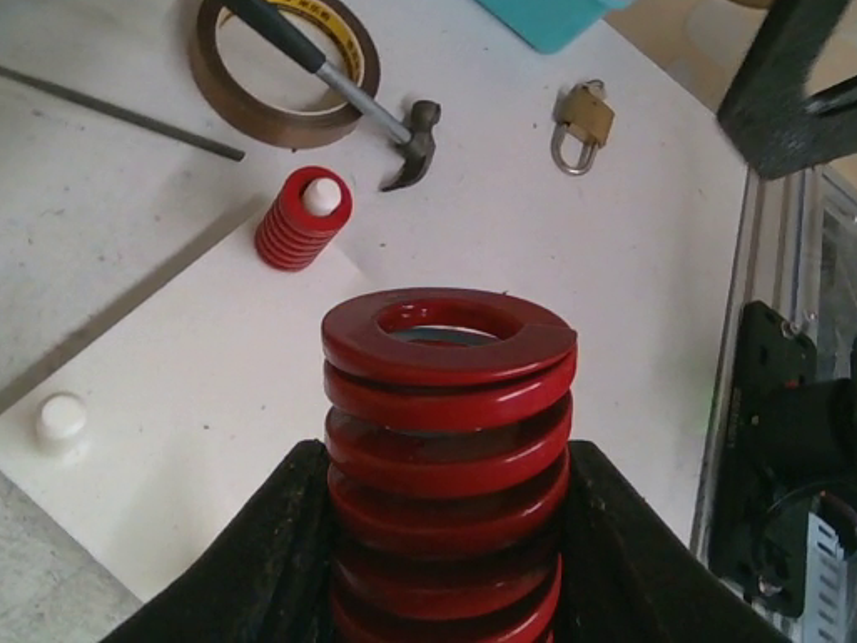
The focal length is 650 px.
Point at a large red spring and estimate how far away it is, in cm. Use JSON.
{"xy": [446, 379], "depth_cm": 7.3}
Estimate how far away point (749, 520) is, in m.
0.380
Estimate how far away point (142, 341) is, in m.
0.263
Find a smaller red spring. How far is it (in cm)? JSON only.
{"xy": [294, 234], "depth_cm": 26.8}
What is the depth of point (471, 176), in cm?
39.8
